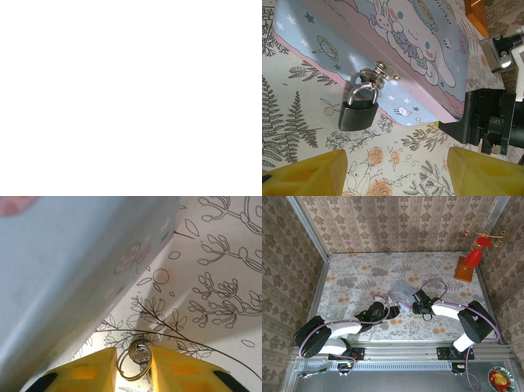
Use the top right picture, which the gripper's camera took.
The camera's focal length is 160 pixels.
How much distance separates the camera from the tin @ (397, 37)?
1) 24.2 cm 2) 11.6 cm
2) 11.6 cm
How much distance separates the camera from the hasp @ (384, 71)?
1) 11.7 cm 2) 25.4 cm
1) 11.7 cm
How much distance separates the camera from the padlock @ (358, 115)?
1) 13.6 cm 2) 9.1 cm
1) 13.6 cm
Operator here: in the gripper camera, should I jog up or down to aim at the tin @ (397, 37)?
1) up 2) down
1) up
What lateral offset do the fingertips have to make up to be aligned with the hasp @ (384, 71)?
0.9 cm to the left.
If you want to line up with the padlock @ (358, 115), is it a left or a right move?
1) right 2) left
2) left
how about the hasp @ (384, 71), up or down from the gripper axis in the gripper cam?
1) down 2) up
2) up
